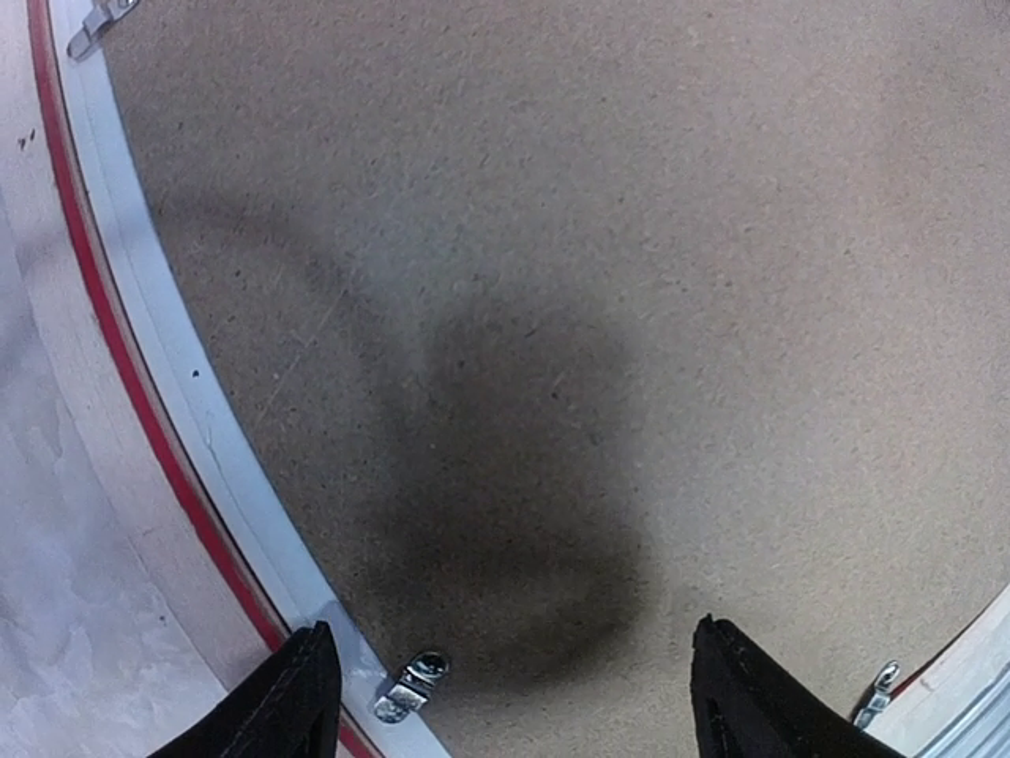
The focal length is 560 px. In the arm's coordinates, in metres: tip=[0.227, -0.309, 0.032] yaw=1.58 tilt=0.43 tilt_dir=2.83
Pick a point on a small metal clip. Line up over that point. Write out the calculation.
Small metal clip: pixel (407, 694)
Where the gripper would land: (502, 622)
Gap right in the picture ≈ -0.021 m
Gap up in the picture ≈ -0.018 m
Picture right, in the arm's axes = (cos(yaw), sin(yaw)) = (cos(1.58), sin(1.58)) = (-0.009, 1.000)
Picture up, in the arm's axes = (-sin(yaw), cos(yaw)) = (-1.000, -0.009)
Move = gap right × picture right + gap up × picture up = -0.021 × (-0.009, 1.000) + (-0.018) × (-1.000, -0.009) = (0.018, -0.021) m
Goal = tip + move = (0.227, -0.309) + (0.018, -0.021) = (0.245, -0.330) m
Distance to move = √(0.018² + (-0.021)²) = 0.028 m
Lined up before moving (within 0.02 m)? 0.028 ≥ 0.02, so no
